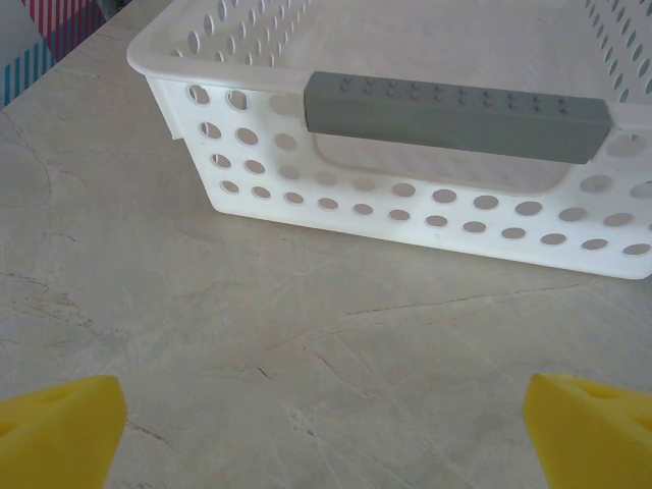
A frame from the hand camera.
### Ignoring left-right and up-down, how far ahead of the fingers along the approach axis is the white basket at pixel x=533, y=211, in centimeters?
6.4cm

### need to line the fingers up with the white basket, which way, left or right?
right

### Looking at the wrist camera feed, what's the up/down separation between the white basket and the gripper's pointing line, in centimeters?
2.1cm up

